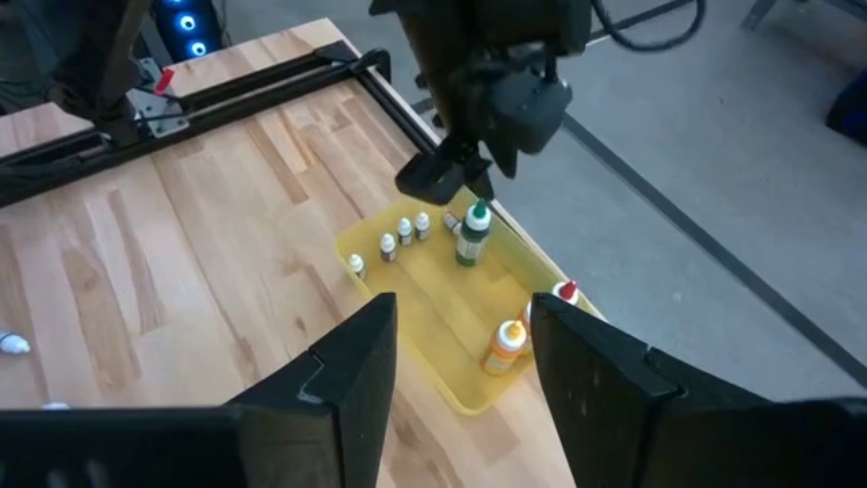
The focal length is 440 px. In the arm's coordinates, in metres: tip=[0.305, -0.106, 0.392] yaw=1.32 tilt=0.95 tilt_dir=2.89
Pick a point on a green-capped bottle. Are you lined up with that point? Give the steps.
Green-capped bottle: at (473, 233)
Spot straight below the gripper: (438, 482)
Gap right in the picture ≈ 0.042 m
Gap up in the picture ≈ 0.252 m
Picture right, in the arm's axes = (cos(yaw), sin(yaw)) = (cos(1.32), sin(1.32)) = (0.248, 0.969)
Picture up, in the arm's axes = (-sin(yaw), cos(yaw)) = (-0.969, 0.248)
Move = gap right × picture right + gap up × picture up = 0.042 × (0.248, 0.969) + 0.252 × (-0.969, 0.248) = (-0.234, 0.103) m
Target = tip + move = (0.305, -0.106) + (-0.234, 0.103) = (0.071, -0.003) m
Length of the move = √((-0.234)² + 0.103²) = 0.256 m
Lined up (within 0.02 m)? 0.256 ≥ 0.02, so no
